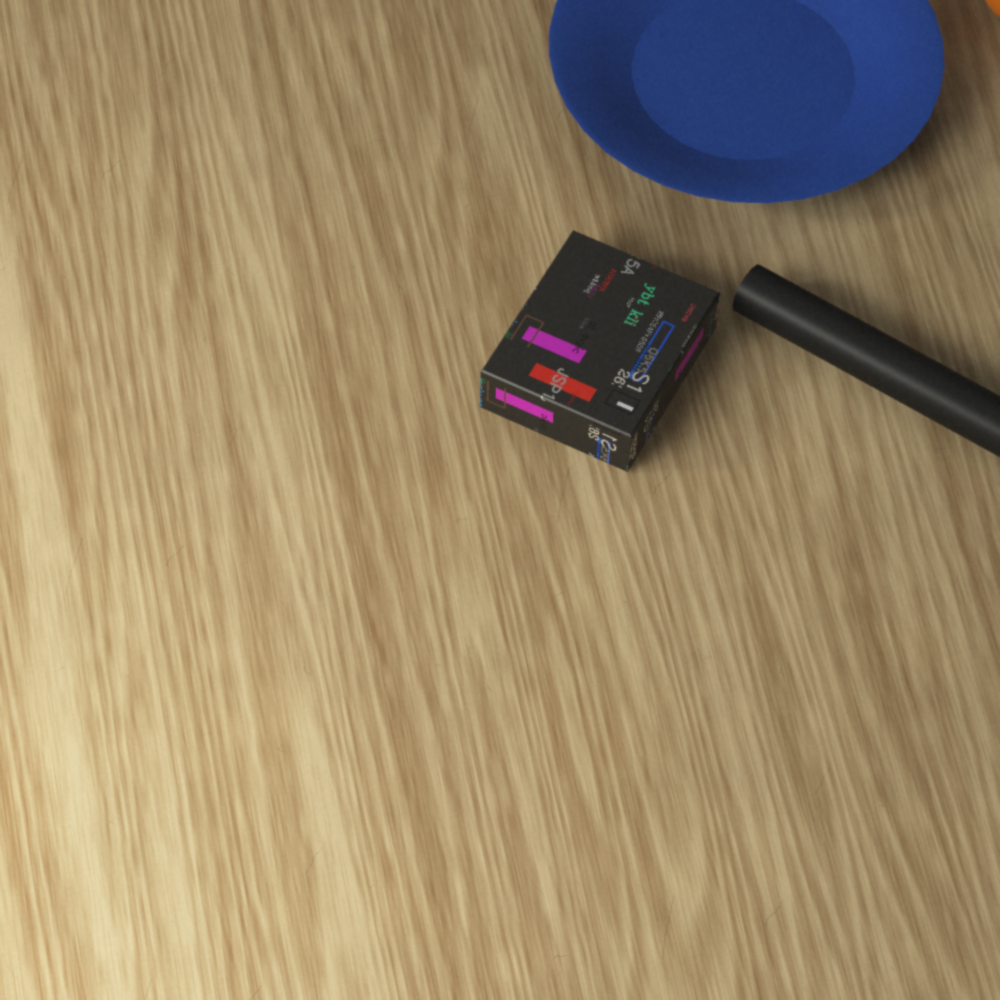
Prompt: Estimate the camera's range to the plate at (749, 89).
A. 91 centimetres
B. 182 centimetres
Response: B.

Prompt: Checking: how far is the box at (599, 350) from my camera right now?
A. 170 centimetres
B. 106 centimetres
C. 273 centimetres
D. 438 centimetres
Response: A.

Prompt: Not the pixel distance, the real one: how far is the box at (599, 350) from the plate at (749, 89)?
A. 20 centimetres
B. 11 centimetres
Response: A.

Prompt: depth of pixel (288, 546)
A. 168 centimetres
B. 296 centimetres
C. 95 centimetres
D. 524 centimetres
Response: A.

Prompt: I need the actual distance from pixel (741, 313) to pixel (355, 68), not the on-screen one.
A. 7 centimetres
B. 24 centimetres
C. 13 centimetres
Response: B.

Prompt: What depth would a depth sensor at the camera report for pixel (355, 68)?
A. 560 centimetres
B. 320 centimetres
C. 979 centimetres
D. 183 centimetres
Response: D.

